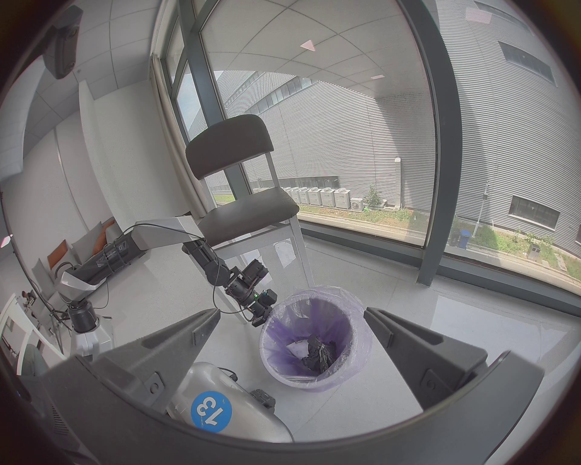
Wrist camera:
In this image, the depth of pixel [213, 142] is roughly 57.9cm.
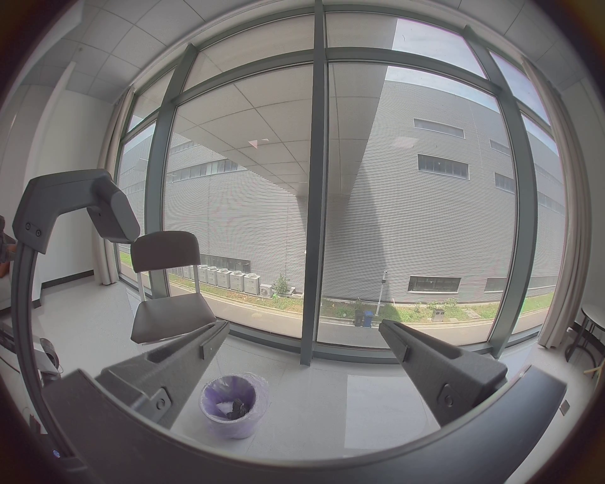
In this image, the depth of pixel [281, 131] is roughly 82.9cm.
